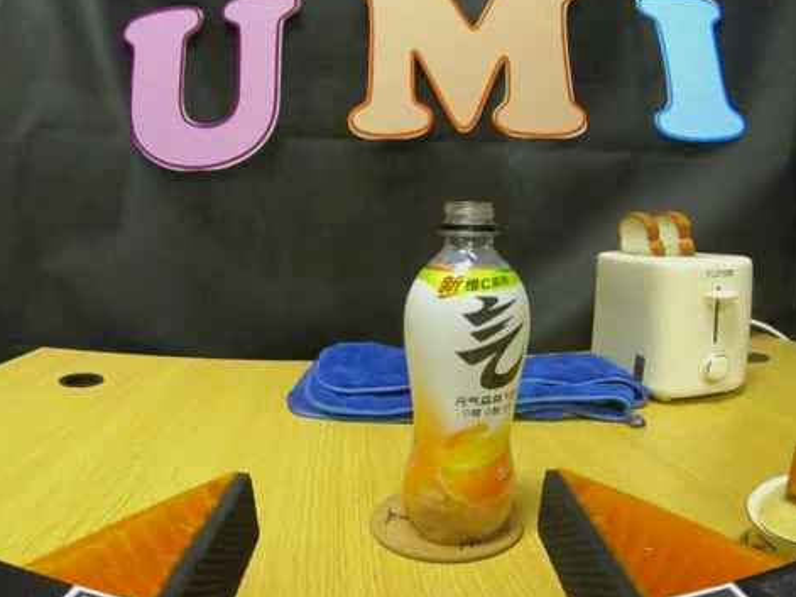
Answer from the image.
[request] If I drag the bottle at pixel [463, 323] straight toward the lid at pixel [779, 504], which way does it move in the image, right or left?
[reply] right
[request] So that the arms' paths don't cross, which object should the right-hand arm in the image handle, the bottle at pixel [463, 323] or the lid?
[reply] the lid
